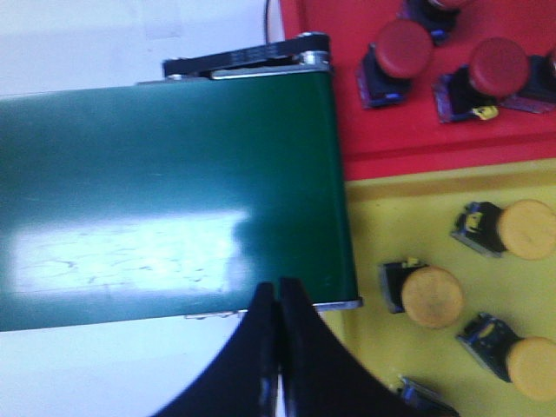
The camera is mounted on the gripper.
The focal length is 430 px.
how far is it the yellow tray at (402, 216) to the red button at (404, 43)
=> About 135 millimeters.
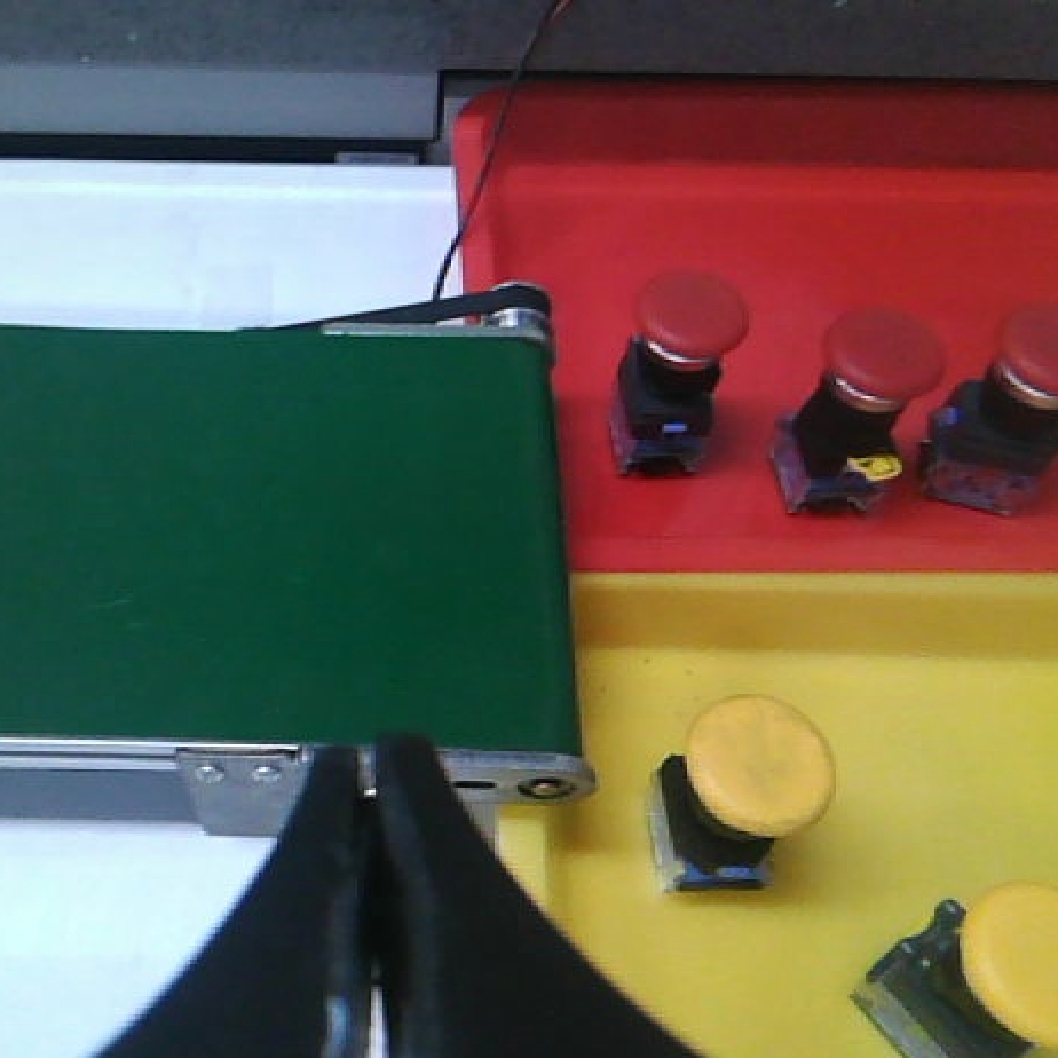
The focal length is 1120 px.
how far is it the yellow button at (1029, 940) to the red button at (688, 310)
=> About 209 millimeters.
